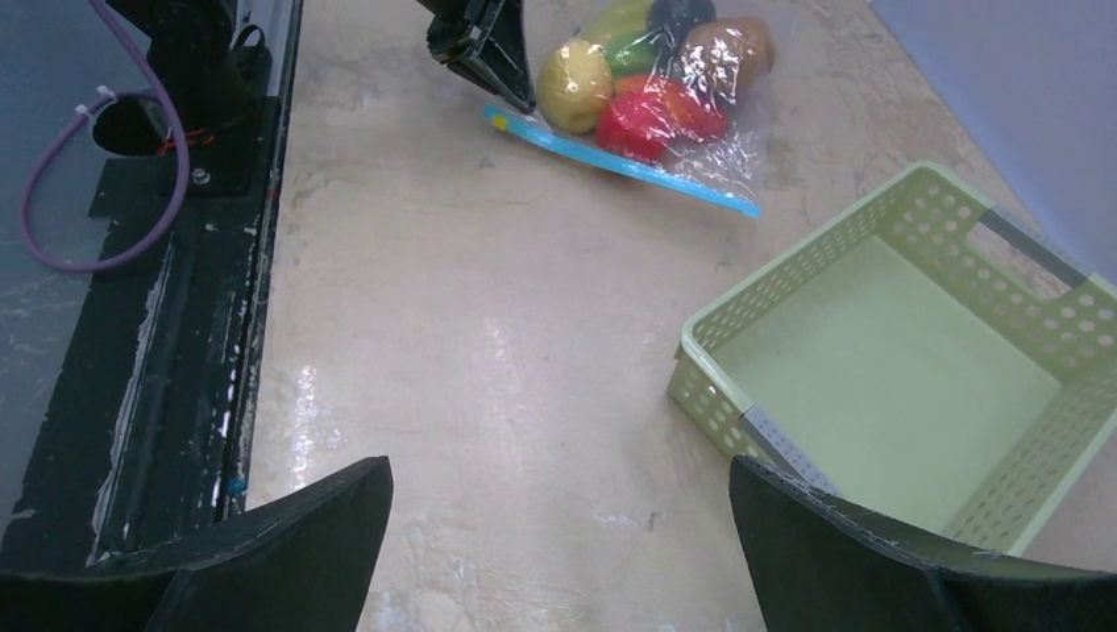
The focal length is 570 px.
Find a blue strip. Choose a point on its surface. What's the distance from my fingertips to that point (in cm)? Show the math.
Where the fingertips would meet: at (559, 464), depth ≈ 14.6 cm
Blue strip: at (588, 154), depth ≈ 49.2 cm
Ahead = object depth - fingertip depth = 49.2 - 14.6 = 34.6 cm
Right of the fingertips ≈ 1.9 cm
Down from the fingertips ≈ -18.1 cm
Straight-line distance = √(ahead² + right² + down²) = √(34.6² + 1.9² + (-18.1)²) = 39.1 cm
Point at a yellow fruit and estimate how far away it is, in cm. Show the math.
Pixel: (576, 78)
Opposite edges: (555, 125), (595, 45)
Size in the image = √((595 - 555)² + (125 - 45)²) = 89 px
Actual size ≈ 7.8 cm
Distance = focal length × actual size / size in the image = 570 × 7.8 / 89 = 50.0 cm
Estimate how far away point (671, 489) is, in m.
0.385
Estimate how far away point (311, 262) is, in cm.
45.6
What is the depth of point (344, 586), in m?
0.112
